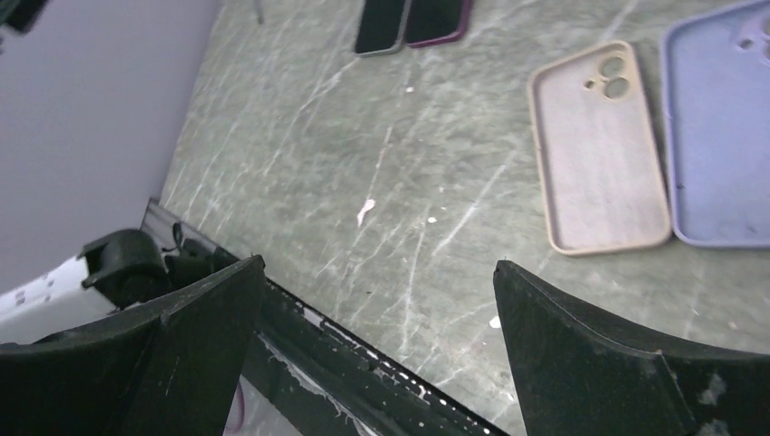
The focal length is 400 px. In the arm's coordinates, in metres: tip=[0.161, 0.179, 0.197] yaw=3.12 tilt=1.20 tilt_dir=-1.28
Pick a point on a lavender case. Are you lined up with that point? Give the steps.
Lavender case: pixel (715, 50)
Going straight down, the gripper lands at: (542, 284)
Gap right in the picture ≈ 0.122 m
Gap up in the picture ≈ 0.145 m
Picture right, in the arm's axes = (cos(yaw), sin(yaw)) = (cos(3.12), sin(3.12)) = (-1.000, 0.022)
Picture up, in the arm's axes = (-sin(yaw), cos(yaw)) = (-0.022, -1.000)
Move = gap right * picture right + gap up * picture up = 0.122 * (-1.000, 0.022) + 0.145 * (-0.022, -1.000) = (-0.125, -0.142) m
Target = tip + move = (0.161, 0.179) + (-0.125, -0.142) = (0.036, 0.037) m
Length of the move = sqrt((-0.125)^2 + (-0.142)^2) = 0.189 m
Lined up (within 0.02 m)? 0.189 >= 0.02, so no
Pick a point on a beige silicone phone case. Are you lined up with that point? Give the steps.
Beige silicone phone case: pixel (595, 140)
Going straight down, the gripper lands at: (542, 284)
Gap right in the picture ≈ 0.047 m
Gap up in the picture ≈ 0.103 m
Picture right, in the arm's axes = (cos(yaw), sin(yaw)) = (cos(3.12), sin(3.12)) = (-1.000, 0.022)
Picture up, in the arm's axes = (-sin(yaw), cos(yaw)) = (-0.022, -1.000)
Move = gap right * picture right + gap up * picture up = 0.047 * (-1.000, 0.022) + 0.103 * (-0.022, -1.000) = (-0.049, -0.102) m
Target = tip + move = (0.161, 0.179) + (-0.049, -0.102) = (0.112, 0.077) m
Length of the move = sqrt((-0.049)^2 + (-0.102)^2) = 0.113 m
Lined up (within 0.02 m)? 0.113 >= 0.02, so no
